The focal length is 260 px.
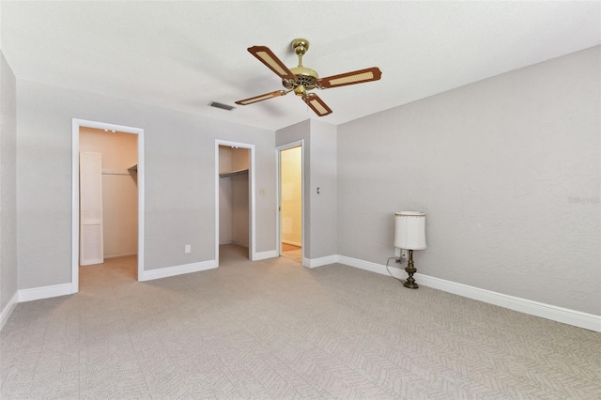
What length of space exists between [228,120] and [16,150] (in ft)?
8.67

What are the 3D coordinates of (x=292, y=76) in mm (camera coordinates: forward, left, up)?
(2107, 64, 985)

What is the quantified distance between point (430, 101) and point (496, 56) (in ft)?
3.22

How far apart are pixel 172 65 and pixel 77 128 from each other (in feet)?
5.62

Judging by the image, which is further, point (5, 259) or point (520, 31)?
point (5, 259)

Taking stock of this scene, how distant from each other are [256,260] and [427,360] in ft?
11.3

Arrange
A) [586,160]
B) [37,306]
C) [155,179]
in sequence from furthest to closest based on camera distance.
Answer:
[155,179]
[37,306]
[586,160]

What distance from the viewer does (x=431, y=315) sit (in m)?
2.61

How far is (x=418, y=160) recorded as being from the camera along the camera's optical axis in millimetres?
3635

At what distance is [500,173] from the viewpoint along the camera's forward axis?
9.37 feet

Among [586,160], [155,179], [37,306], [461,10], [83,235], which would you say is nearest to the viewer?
[461,10]

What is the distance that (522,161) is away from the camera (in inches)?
107

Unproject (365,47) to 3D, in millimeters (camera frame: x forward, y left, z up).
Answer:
(2361, -583, 1364)

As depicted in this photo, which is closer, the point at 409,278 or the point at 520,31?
the point at 520,31

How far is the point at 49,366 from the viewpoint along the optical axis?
1807 mm

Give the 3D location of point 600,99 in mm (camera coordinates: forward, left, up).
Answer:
(2295, -2606, 877)

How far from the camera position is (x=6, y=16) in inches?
77.3

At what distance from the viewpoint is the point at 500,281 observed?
2842 millimetres

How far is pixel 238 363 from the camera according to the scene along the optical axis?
186 centimetres

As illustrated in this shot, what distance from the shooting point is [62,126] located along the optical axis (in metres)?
3.20

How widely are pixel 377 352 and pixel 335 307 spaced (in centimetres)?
86

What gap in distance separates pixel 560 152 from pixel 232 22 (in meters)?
3.15

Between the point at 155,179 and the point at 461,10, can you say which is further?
the point at 155,179
